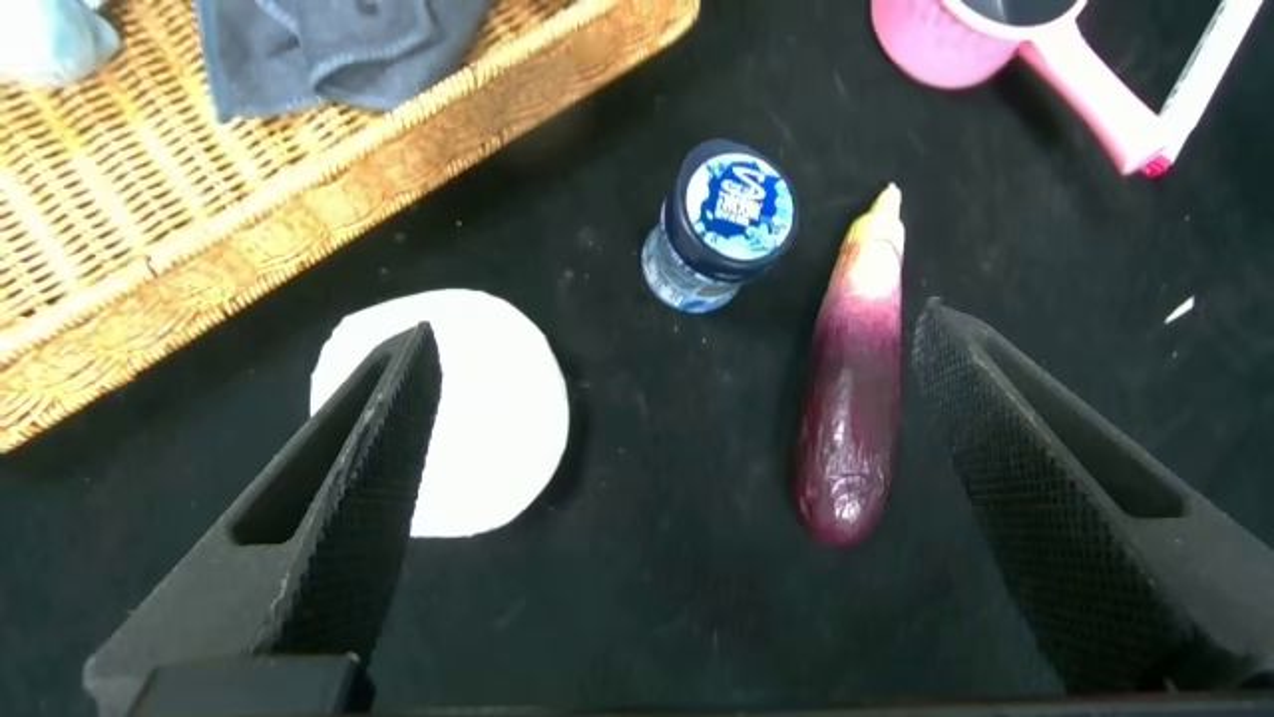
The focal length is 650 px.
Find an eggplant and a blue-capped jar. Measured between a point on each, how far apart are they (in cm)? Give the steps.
Eggplant: pixel (856, 355), depth ≈ 27.0 cm
Blue-capped jar: pixel (719, 239), depth ≈ 22.7 cm
Gap in the image plane ≈ 7.6 cm
Depth gap = 27.0 - 22.7 = 4.3 cm
Total distance = sqrt(gap in the image plane^2 + depth gap^2) = sqrt(7.6^2 + 4.3^2) = 8.7 cm
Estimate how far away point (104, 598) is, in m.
0.260
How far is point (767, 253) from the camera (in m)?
0.229
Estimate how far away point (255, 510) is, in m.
0.076
